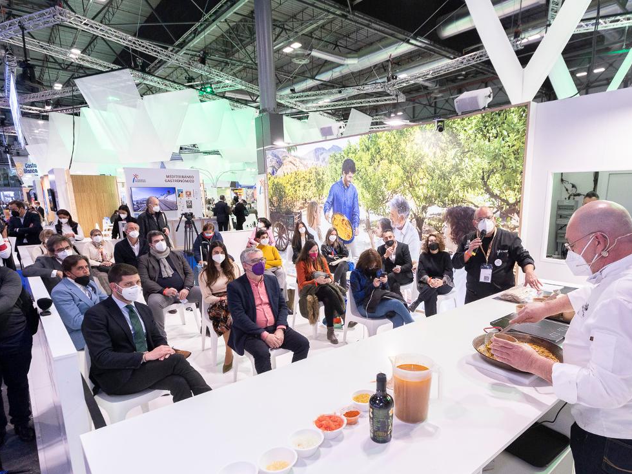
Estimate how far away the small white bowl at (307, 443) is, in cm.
114.6
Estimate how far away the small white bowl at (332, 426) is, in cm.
117.2
